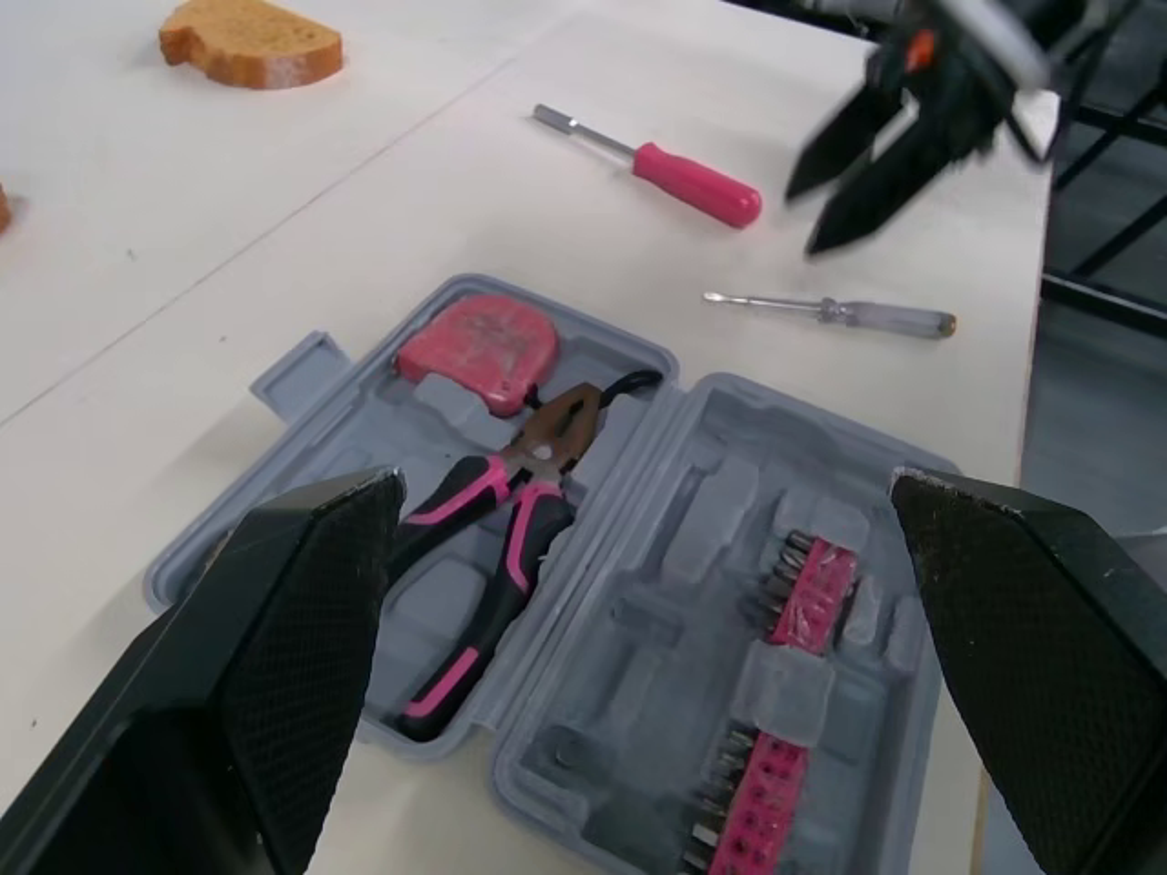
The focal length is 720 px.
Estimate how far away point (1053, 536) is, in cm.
7.2
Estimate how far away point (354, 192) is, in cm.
41.3
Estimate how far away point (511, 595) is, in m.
0.25
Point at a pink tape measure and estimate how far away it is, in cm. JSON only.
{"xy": [484, 338], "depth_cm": 32.0}
